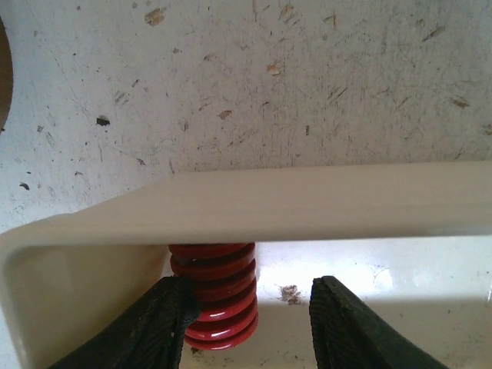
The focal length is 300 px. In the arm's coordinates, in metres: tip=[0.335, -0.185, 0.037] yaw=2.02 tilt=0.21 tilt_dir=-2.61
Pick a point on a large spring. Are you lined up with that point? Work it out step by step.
Large spring: at (221, 269)
Where the gripper would land: (253, 280)
Gap right in the picture ≈ -0.010 m
Gap up in the picture ≈ 0.008 m
Picture right, in the arm's axes = (cos(yaw), sin(yaw)) = (cos(2.02), sin(2.02)) = (-0.434, 0.901)
Picture up, in the arm's axes = (-sin(yaw), cos(yaw)) = (-0.901, -0.434)
Move = gap right * picture right + gap up * picture up = -0.010 * (-0.434, 0.901) + 0.008 * (-0.901, -0.434) = (-0.003, -0.012) m
Target = tip + move = (0.335, -0.185) + (-0.003, -0.012) = (0.332, -0.197) m
Length of the move = sqrt((-0.003)^2 + (-0.012)^2) = 0.012 m
Lined up (within 0.02 m)? 0.012 < 0.02, so yes
